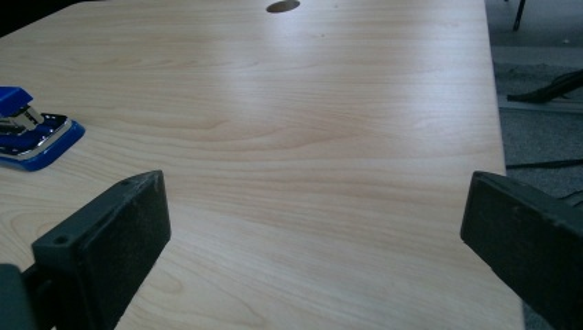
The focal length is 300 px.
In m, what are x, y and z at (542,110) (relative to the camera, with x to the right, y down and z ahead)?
(0.972, -0.209, 1.146)

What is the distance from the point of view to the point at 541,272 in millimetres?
66

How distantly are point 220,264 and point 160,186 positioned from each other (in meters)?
0.087

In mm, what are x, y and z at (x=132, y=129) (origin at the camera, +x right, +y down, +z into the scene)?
(-142, -31, 267)

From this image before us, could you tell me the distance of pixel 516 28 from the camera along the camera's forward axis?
5.131 ft

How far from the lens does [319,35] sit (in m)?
0.339

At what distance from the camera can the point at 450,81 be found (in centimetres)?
23.7

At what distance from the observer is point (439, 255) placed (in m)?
0.144

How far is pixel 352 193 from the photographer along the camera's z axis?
0.584 feet

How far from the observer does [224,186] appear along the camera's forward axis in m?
0.200

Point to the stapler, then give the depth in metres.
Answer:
(30, 134), 0.256 metres

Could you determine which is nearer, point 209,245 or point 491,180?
point 491,180

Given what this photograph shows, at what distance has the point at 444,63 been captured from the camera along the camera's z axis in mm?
256

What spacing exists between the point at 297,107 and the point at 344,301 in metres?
0.157

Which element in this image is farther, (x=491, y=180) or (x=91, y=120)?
(x=91, y=120)

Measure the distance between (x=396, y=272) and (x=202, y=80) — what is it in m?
0.260

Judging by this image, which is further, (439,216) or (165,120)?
(165,120)
